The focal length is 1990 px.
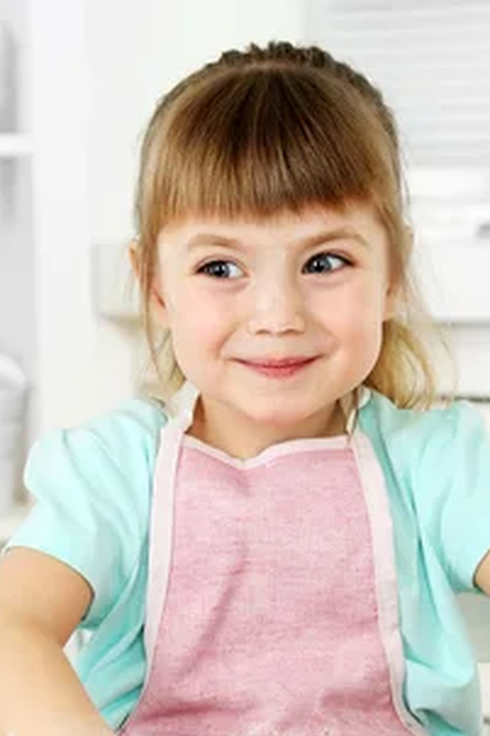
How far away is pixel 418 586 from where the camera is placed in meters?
1.42

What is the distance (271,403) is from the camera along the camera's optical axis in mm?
1323

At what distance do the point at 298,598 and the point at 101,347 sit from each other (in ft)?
3.51

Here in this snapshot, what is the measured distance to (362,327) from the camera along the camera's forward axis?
4.34 ft

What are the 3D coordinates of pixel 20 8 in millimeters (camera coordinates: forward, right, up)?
(2426, -275, 441)

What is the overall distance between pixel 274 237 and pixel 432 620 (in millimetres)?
312

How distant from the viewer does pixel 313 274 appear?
1323mm

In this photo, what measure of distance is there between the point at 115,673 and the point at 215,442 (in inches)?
7.1

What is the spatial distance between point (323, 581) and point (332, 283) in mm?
217

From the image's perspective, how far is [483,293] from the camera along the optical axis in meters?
2.34

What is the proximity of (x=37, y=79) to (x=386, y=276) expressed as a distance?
1.07 metres

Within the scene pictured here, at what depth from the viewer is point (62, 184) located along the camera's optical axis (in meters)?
2.36

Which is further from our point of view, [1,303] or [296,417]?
[1,303]

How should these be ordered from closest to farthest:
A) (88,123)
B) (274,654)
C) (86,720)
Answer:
(86,720), (274,654), (88,123)

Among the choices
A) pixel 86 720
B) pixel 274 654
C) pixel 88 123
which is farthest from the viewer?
pixel 88 123

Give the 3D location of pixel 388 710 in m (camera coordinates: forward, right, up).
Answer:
(1.38, 0.10, -0.24)

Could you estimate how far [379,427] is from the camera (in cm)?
147

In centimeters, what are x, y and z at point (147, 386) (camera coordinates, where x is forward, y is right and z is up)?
(246, -12, -2)

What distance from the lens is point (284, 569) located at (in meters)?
1.39

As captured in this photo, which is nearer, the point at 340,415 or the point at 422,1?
the point at 340,415

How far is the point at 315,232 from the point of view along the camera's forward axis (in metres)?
1.30

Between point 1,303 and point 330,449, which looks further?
point 1,303

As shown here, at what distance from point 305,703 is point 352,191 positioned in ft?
1.13
